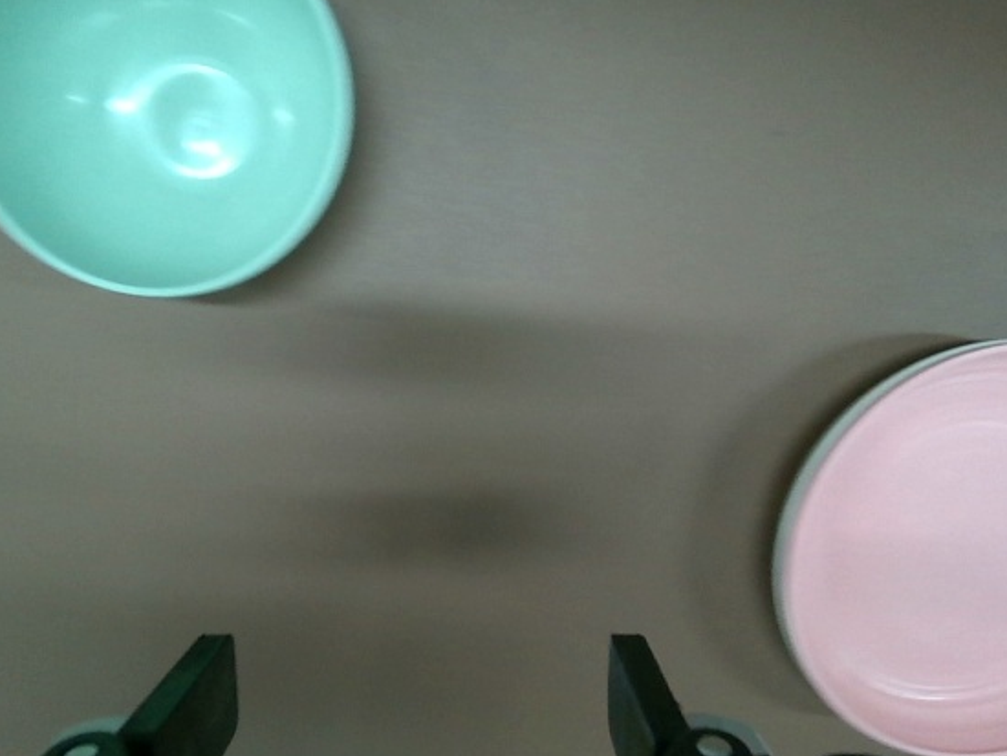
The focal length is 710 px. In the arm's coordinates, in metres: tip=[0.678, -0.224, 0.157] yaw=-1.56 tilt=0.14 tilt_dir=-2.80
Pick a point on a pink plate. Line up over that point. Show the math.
Pink plate: at (910, 550)
Spot straight below the gripper: (427, 444)
Gap right in the picture: about 0.228 m
Gap up in the picture: about -0.056 m
Picture right, in the arm's axes = (cos(yaw), sin(yaw)) = (cos(-1.56), sin(-1.56)) = (0.011, -1.000)
Picture up, in the arm's axes = (-sin(yaw), cos(yaw)) = (1.000, 0.011)
Move = gap right * picture right + gap up * picture up = 0.228 * (0.011, -1.000) + (-0.056) * (1.000, 0.011) = (-0.053, -0.229) m
Goal = tip + move = (0.678, -0.224) + (-0.053, -0.229) = (0.625, -0.453) m
Length of the move = sqrt((-0.053)^2 + (-0.229)^2) = 0.235 m
Lined up before the move (within 0.02 m)? 0.235 >= 0.02, so no
